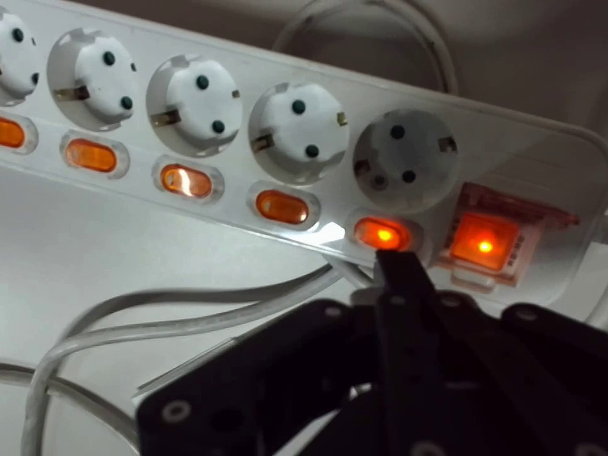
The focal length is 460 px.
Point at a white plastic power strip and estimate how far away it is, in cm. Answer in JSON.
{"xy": [527, 156], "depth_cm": 17.0}
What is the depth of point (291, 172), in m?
0.193
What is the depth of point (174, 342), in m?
0.273
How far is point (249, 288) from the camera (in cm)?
25.7
